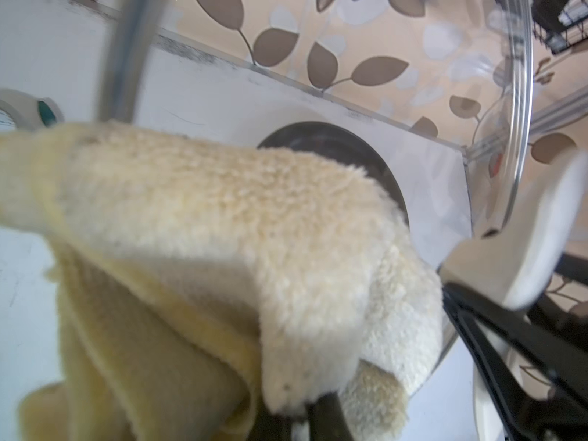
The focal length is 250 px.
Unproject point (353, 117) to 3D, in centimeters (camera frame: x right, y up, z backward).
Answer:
(13.9, 22.3, -56.5)

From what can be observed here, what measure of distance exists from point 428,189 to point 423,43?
0.298 metres

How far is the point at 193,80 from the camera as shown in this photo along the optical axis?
445 millimetres

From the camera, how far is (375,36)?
1.459 feet

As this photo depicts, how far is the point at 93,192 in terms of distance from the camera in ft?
0.181

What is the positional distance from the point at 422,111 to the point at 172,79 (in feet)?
1.831

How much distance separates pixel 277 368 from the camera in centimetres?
6.9

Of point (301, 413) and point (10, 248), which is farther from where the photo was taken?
point (10, 248)

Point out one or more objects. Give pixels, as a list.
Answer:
- cloth (217, 229)

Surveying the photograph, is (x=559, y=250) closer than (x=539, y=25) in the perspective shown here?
Yes

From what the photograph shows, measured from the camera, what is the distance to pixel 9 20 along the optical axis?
1.191ft

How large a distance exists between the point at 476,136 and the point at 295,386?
83.4 centimetres

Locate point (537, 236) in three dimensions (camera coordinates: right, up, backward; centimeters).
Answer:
(10.6, -0.6, -10.4)

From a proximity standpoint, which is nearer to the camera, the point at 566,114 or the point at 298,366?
the point at 298,366

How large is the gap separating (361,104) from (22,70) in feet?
1.976

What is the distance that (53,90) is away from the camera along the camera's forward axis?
362 mm

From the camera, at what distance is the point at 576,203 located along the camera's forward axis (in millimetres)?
97

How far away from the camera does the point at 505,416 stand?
0.126 m
